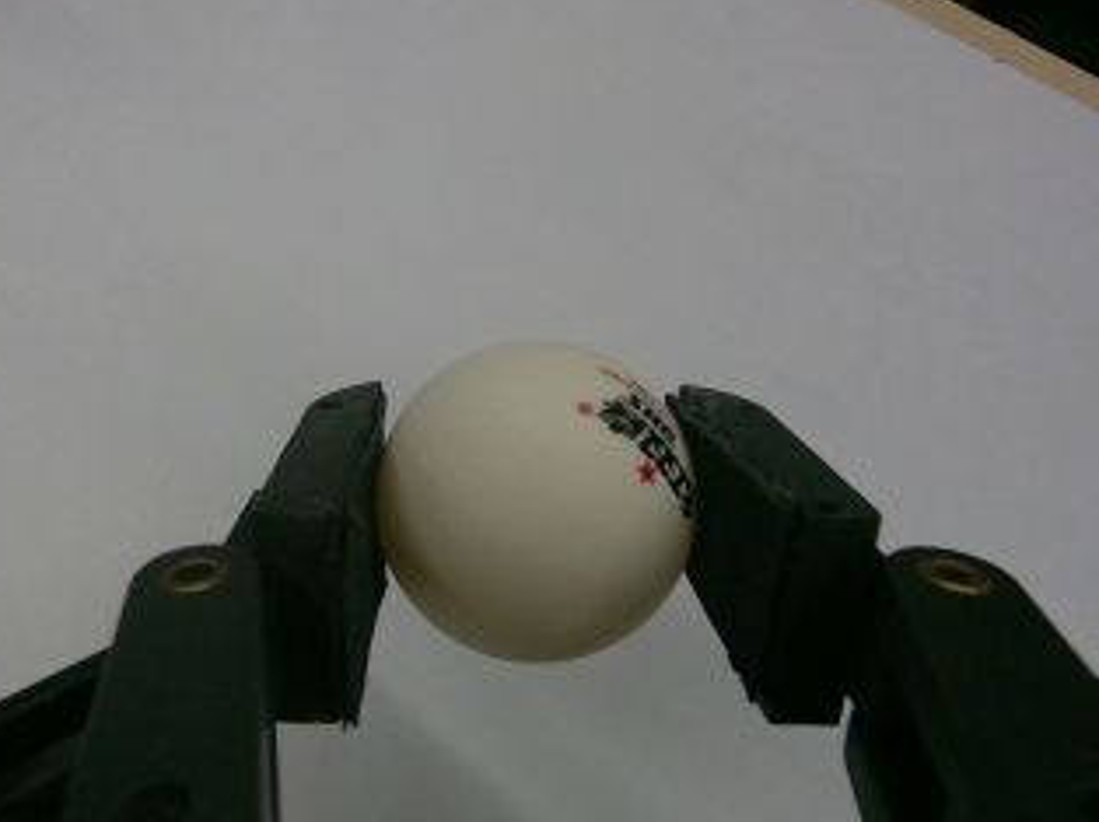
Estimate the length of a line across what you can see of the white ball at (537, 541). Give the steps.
Physical span: about 3.6 cm
Opposite edges: (537, 344), (537, 659)
Span in pixels = 659 - 344 = 315 px
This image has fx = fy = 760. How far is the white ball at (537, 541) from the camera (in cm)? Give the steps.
Distance from the camera = focal length * physical span / span in pixels = 760 * 3.6 / 315 = 8.7 cm
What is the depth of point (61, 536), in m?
0.162
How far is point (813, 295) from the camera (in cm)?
23.5
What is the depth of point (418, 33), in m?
0.274
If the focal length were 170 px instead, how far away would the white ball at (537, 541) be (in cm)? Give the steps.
Distance from the camera = focal length * physical span / span in pixels = 170 * 3.6 / 315 = 1.9 cm
